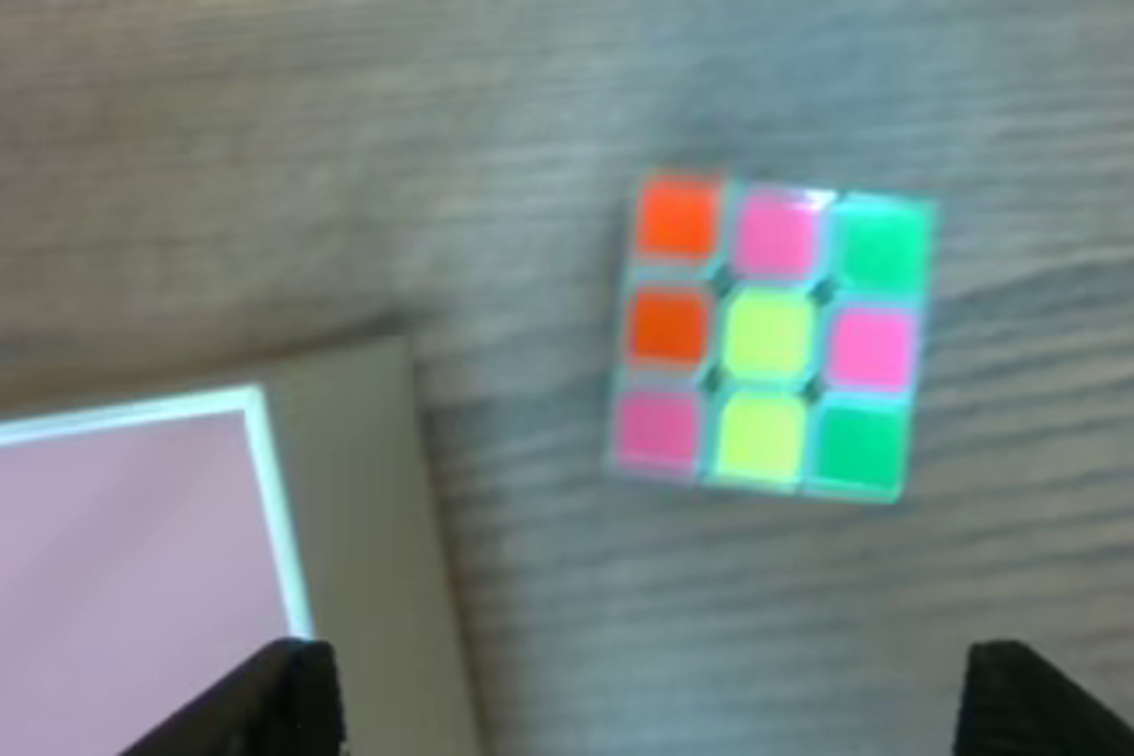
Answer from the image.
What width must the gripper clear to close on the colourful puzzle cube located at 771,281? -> Around 0.055 m across.
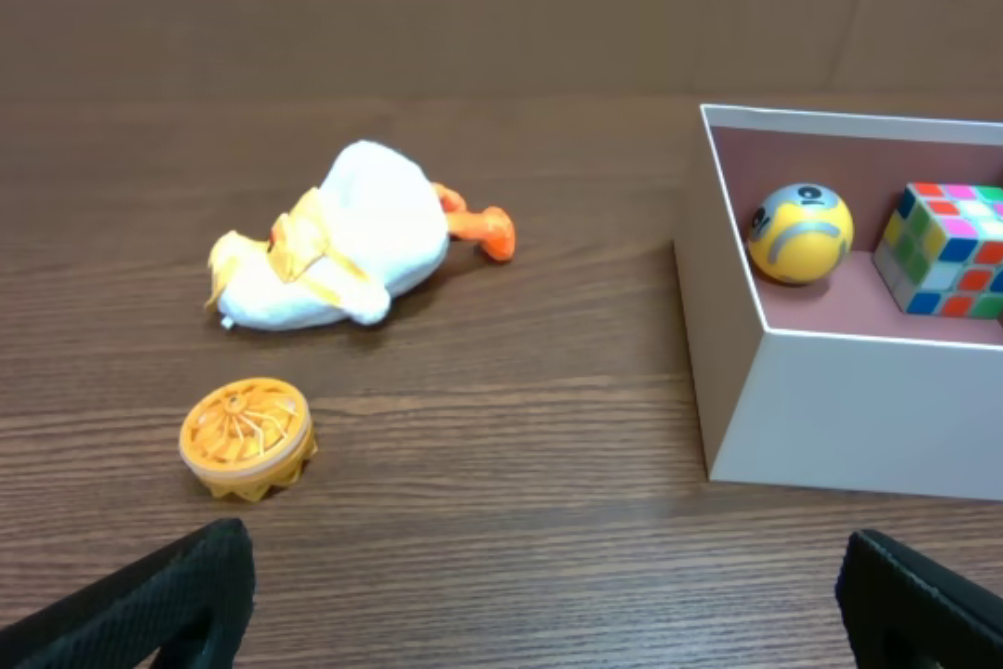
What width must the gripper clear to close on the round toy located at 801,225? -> Around 0.056 m across.
